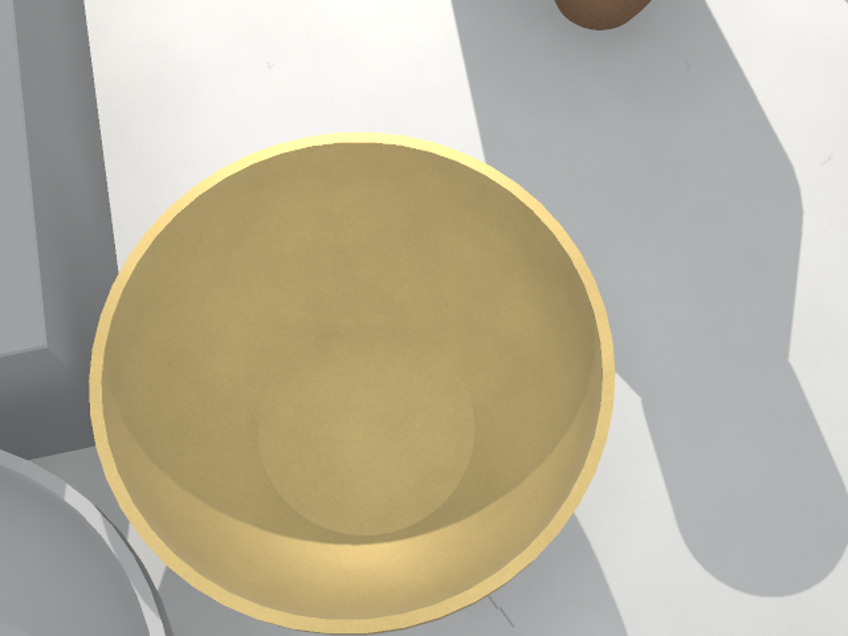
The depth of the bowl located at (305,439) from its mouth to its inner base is 5.7cm.
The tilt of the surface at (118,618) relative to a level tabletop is 47 degrees.
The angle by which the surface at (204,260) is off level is 74 degrees.
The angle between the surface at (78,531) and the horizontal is 63 degrees.
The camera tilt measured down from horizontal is 69 degrees.
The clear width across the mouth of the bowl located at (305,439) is 11.2cm.
